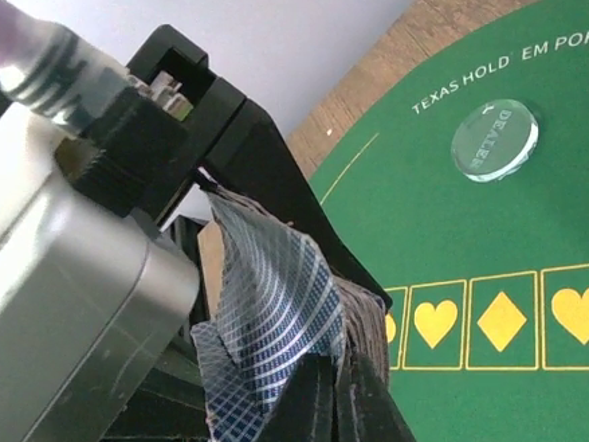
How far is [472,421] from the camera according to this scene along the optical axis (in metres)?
0.29

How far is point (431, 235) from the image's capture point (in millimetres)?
361

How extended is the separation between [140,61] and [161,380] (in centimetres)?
8.1

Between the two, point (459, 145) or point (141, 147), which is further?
point (459, 145)

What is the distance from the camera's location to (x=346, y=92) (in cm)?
51.8

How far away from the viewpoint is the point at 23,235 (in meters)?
0.06

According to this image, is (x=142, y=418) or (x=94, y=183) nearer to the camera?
(x=94, y=183)

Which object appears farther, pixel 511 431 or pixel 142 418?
pixel 511 431

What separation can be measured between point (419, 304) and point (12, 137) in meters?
0.31

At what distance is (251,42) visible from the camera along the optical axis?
1.851 ft

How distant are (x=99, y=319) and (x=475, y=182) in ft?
1.05

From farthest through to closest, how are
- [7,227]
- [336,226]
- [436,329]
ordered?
[336,226], [436,329], [7,227]

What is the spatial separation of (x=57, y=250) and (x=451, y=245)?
31.1 centimetres

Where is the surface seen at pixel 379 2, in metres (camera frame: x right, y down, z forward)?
(0.094, -0.243, 0.565)

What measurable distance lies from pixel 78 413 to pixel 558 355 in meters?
0.26

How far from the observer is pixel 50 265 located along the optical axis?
65 mm

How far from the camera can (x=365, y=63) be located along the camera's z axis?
0.52 meters

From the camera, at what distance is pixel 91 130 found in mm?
73

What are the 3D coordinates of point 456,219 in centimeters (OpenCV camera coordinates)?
(11.1, -0.1, 35.1)

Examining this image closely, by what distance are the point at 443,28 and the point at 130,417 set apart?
1.376 ft

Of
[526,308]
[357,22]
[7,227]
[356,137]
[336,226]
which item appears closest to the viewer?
[7,227]

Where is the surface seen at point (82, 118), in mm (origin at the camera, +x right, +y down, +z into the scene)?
(-29, -14, 73)

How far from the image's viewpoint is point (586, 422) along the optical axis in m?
0.24
